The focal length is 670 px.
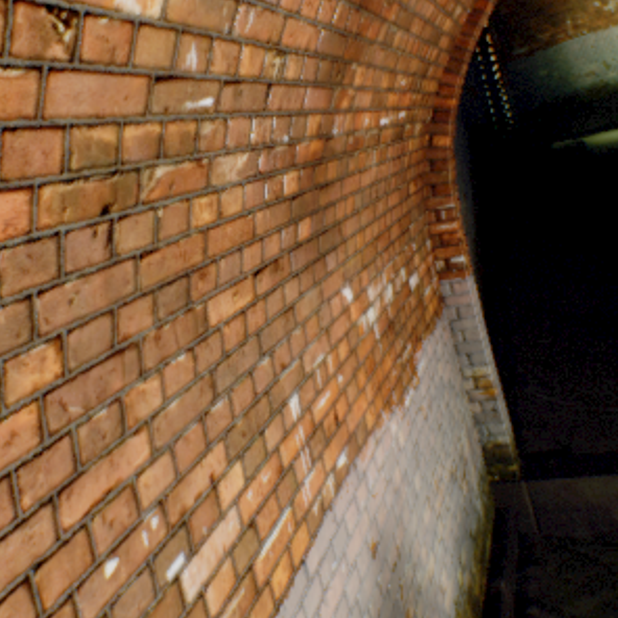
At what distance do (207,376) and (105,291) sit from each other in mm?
516

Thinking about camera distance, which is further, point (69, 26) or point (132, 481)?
point (132, 481)

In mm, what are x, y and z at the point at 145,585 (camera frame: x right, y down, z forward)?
(-351, 571, 1454)

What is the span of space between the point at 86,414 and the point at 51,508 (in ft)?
0.57

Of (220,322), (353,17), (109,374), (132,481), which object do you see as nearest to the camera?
(109,374)

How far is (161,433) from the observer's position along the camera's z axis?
5.04ft

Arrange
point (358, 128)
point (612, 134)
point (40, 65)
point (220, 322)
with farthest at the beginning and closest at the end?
1. point (612, 134)
2. point (358, 128)
3. point (220, 322)
4. point (40, 65)

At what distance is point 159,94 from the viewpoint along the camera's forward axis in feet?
4.25

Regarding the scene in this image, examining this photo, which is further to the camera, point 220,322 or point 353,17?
point 353,17

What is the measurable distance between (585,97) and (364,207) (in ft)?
53.4

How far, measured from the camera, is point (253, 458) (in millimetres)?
1974

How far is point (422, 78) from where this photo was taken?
3.94 metres

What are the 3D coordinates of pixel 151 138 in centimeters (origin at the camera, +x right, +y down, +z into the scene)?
(-33, -35, 132)

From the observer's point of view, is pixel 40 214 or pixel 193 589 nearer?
pixel 40 214

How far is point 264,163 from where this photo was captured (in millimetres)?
1932

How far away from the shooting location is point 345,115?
2626 millimetres

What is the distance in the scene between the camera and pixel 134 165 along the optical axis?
129 centimetres

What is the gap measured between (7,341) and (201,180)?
26.7 inches

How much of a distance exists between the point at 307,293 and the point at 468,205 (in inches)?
217

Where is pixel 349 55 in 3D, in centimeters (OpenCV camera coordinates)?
(15, -95, 241)

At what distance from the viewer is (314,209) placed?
2479 mm

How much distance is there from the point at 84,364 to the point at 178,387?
0.37 meters

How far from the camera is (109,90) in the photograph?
1.14m
